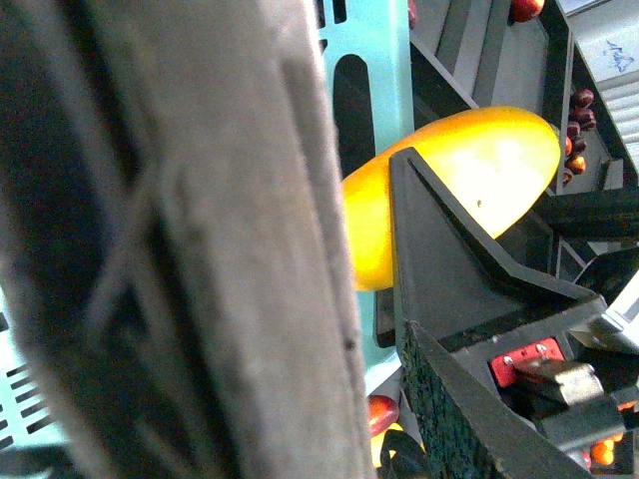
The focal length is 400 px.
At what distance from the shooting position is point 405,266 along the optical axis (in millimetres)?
132

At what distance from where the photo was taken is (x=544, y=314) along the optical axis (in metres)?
0.127

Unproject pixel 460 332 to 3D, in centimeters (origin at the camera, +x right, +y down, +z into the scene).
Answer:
(4.8, 3.0, 13.3)

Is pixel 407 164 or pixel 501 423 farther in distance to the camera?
pixel 407 164

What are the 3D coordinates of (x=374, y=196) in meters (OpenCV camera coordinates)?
(0.021, -0.018, 0.148)

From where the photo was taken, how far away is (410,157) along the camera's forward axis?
14.3 cm

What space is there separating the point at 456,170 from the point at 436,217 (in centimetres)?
2.1

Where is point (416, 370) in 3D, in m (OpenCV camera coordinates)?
(0.022, 0.028, 0.089)

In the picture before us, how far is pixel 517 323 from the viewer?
5.01 inches

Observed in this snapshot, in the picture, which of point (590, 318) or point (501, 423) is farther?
point (590, 318)

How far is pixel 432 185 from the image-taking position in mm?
139

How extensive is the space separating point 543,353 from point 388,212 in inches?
2.76

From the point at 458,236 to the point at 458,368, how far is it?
72 mm

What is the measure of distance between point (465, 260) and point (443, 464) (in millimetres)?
79

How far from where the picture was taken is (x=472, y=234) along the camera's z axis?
0.136 meters

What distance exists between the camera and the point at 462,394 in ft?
0.232

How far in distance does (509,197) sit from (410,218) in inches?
1.64

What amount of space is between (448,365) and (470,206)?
0.282 ft

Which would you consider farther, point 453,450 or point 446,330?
point 446,330

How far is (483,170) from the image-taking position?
0.482 feet

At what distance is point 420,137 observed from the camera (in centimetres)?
15.6
